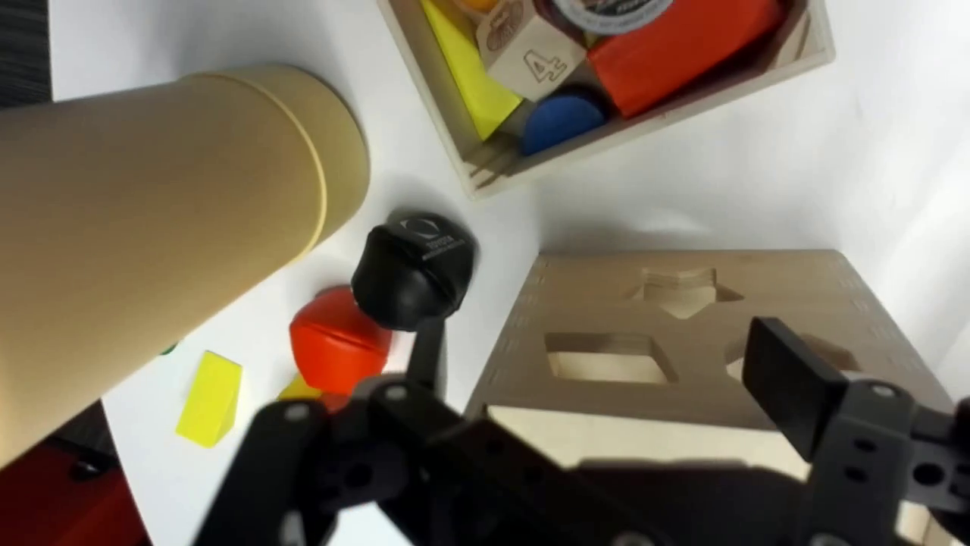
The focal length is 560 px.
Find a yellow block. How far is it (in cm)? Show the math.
Pixel: (207, 419)
Edges: (198, 443), (228, 360)
Apparent span = sqrt((228 - 198)^2 + (443 - 360)^2) = 88 px
True span ≈ 6.4 cm
Depth = focal length * true span / apparent span = 560 * 6.4 / 88 = 40.7 cm
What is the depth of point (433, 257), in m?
0.265
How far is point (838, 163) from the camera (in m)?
0.241
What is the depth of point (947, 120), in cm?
22.4
